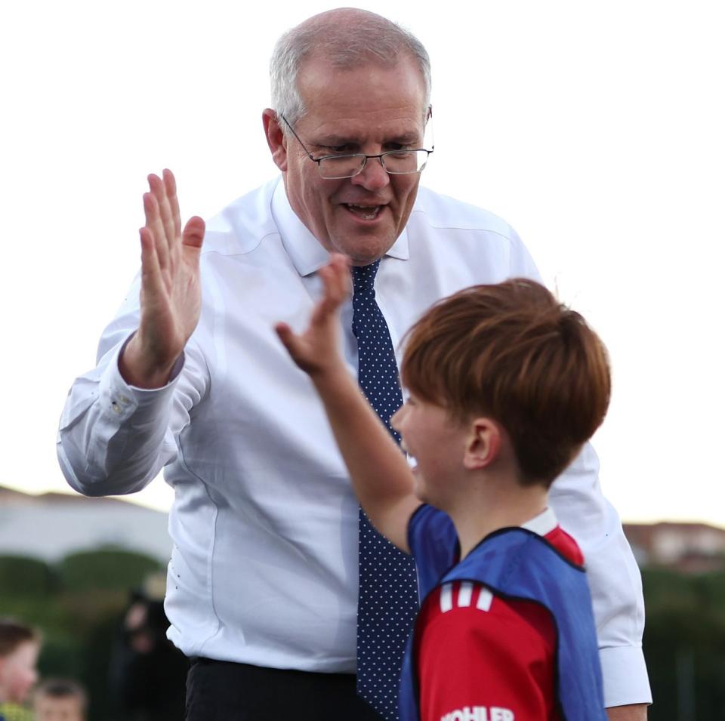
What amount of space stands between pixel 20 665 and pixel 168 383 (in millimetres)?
5488

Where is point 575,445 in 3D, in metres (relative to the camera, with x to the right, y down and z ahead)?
(0.35, 0.14, 2.17)

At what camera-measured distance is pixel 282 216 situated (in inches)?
123

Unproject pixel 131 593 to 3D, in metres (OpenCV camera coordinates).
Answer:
(-1.91, 1.93, 11.09)

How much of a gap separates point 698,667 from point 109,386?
1464 cm

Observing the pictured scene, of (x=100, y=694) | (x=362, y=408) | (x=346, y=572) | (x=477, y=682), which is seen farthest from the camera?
(x=100, y=694)

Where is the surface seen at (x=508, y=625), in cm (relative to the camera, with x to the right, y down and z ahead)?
(21, 38, 192)

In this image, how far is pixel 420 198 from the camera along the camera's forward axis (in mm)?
3305

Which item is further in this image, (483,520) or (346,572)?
(346,572)

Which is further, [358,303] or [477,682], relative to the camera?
[358,303]

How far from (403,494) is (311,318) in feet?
1.46

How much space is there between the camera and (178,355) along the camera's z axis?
244 centimetres

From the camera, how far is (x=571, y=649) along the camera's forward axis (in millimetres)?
1982

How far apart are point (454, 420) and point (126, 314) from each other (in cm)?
95

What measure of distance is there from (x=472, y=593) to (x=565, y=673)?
0.59 ft

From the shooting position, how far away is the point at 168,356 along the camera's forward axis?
2.40 m

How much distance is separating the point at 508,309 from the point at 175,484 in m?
1.13

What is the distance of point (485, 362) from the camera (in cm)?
210

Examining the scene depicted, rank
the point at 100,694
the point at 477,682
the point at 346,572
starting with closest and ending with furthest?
the point at 477,682 < the point at 346,572 < the point at 100,694

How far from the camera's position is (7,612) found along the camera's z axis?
1739 centimetres

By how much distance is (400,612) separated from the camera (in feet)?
9.03

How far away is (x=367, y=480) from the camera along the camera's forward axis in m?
2.40

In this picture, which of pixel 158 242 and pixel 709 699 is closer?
pixel 158 242
